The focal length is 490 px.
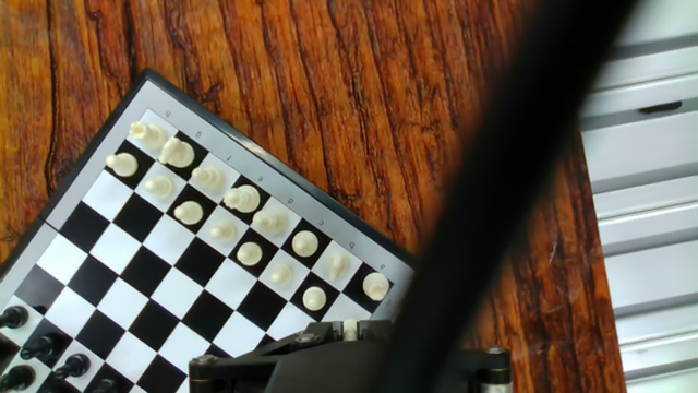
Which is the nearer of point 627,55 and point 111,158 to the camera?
point 111,158

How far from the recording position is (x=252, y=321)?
29.3cm

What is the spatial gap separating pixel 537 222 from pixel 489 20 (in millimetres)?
131

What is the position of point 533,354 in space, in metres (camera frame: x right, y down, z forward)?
(0.113, 0.094, 0.309)

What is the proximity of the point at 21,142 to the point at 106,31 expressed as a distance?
8.8 cm

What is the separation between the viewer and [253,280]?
0.29m

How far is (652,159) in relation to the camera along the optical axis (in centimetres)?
31.5

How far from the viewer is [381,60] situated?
0.31 metres

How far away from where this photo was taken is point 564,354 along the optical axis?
0.31 metres

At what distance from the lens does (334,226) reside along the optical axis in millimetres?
295

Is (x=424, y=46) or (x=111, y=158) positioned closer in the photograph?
(x=111, y=158)

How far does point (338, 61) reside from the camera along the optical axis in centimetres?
31.2

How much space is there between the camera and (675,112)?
0.32 m

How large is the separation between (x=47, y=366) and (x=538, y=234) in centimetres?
30.8

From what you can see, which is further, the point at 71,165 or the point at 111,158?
the point at 71,165

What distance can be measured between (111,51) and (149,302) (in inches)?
6.25

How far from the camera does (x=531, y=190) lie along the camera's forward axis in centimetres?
31.7

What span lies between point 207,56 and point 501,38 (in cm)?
18.6

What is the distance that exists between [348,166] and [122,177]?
0.14 metres

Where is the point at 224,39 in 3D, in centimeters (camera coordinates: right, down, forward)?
(-8.2, -10.3, 31.2)

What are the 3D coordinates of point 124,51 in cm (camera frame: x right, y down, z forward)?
(-14.4, -9.5, 31.2)
